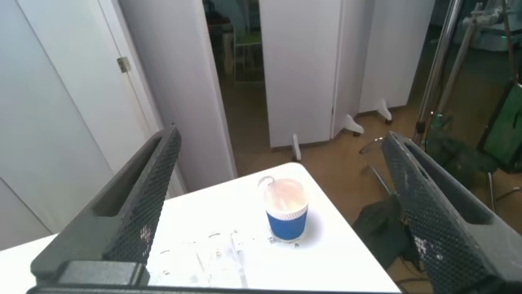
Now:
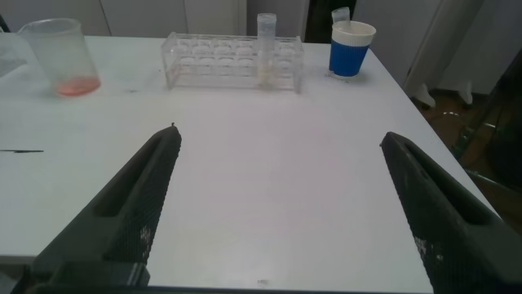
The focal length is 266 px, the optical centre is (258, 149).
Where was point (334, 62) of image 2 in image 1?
[277, 231]
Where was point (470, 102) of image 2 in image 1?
[390, 118]
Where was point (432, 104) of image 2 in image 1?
[361, 131]
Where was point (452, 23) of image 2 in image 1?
[353, 60]
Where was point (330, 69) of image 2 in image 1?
[274, 234]
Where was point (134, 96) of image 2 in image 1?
out of view
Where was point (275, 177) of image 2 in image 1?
out of view
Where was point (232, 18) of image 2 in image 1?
[143, 132]
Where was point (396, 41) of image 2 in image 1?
[312, 89]
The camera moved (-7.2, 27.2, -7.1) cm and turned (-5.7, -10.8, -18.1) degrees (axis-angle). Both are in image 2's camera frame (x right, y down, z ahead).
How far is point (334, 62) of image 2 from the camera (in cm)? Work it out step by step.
In image 1: (277, 231)
Lens distortion: small
Corrected for the turn = (277, 231) rotated by (5.7, 10.8, 18.1) degrees = (304, 214)
Shift in y = 214 - 62 = 152 px
Pixels from centre = 214 - 149 = 65 px
Depth = (focal length * move down - pixels from centre * move ahead) / shift = (266 * 27.2 - 65 * (-7.1)) / 152 = (7235.2 - (-461.5)) / 152 = 7696.7 / 152 = 50.6 cm
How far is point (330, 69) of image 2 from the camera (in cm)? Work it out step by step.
In image 1: (274, 234)
Lens distortion: small
Corrected for the turn = (274, 234) rotated by (5.7, 10.8, 18.1) degrees = (300, 216)
Shift in y = 216 - 69 = 147 px
Pixels from centre = 216 - 149 = 67 px
Depth = (focal length * move down - pixels from centre * move ahead) / shift = (266 * 27.2 - 67 * (-7.1)) / 147 = (7235.2 - (-475.7)) / 147 = 7710.9 / 147 = 52.5 cm
